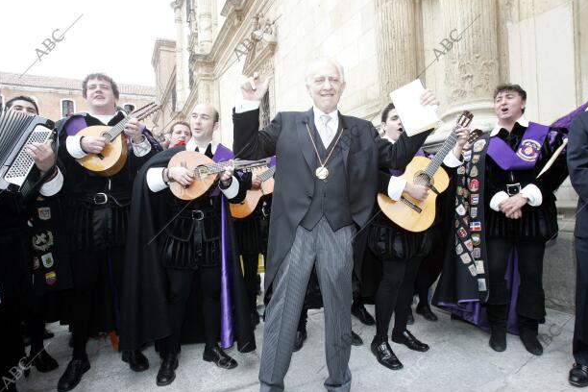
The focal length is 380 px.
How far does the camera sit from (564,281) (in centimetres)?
343

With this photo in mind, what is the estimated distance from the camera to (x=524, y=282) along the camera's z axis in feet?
9.43

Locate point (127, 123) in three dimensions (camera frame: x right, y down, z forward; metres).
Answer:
(-1.21, -0.53, 2.78)

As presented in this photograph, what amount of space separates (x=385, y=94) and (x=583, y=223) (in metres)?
3.29

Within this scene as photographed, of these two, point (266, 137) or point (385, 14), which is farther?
point (385, 14)

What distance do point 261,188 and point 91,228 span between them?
151cm

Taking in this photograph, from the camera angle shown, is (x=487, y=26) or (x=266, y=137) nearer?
(x=266, y=137)

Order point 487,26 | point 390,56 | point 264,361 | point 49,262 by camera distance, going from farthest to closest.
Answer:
point 390,56
point 487,26
point 49,262
point 264,361

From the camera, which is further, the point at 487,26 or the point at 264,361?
the point at 487,26

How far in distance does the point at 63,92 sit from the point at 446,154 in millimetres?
39869

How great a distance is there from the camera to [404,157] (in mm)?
2180

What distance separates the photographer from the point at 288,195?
207cm

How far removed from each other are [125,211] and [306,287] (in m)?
1.53

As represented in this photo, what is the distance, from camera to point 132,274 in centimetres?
265

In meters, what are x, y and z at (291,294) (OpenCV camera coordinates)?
(-0.01, 0.54, 2.08)

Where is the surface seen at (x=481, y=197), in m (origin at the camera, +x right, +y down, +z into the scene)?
(1.43, 0.01, 2.90)

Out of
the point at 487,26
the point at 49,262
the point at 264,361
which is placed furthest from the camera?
the point at 487,26

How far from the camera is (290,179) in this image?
2.09 metres

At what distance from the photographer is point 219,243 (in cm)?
273

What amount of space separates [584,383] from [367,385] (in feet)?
4.23

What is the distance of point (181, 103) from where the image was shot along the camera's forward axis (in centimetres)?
2648

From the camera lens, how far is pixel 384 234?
278 cm

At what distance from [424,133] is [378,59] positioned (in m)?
3.60
